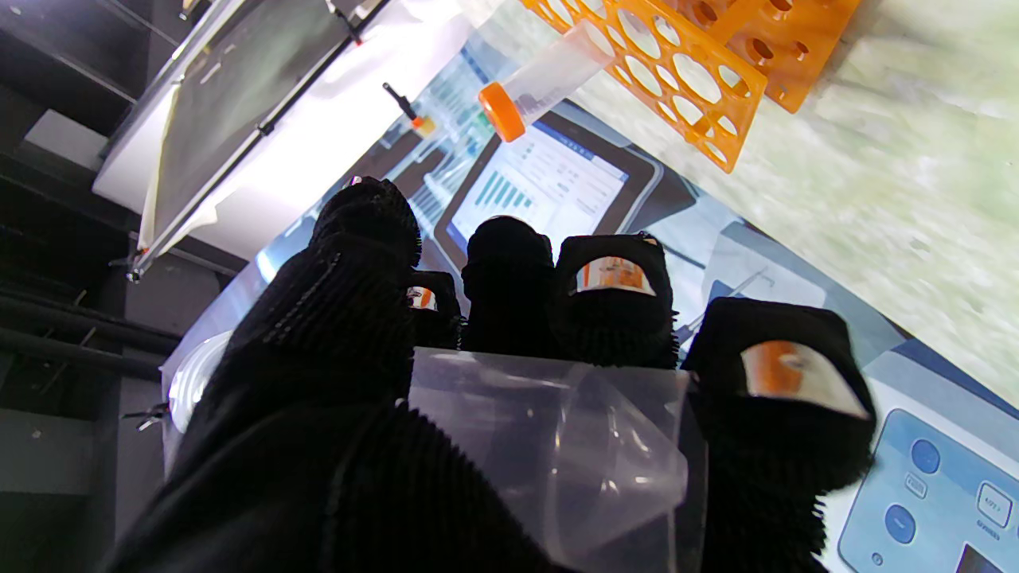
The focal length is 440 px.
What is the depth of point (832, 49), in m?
0.19
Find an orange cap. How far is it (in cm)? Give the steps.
Location: (500, 110)
Edge pixels: (485, 86), (517, 137)
Size in the image = sqrt((517 - 485)**2 + (137 - 86)**2) = 60 px
Real size ~ 3.3 cm
Depth = focal length * real size / size in the image = 440 * 3.3 / 60 = 24.2 cm
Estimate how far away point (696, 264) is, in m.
0.62
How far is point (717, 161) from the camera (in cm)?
24.9
